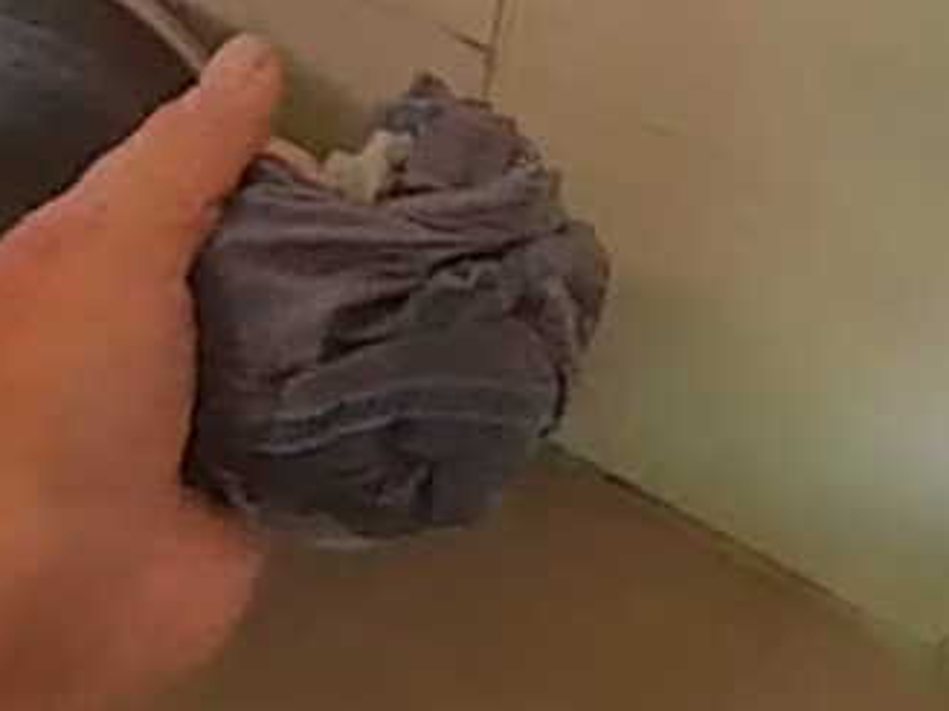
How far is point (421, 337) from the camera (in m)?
0.30
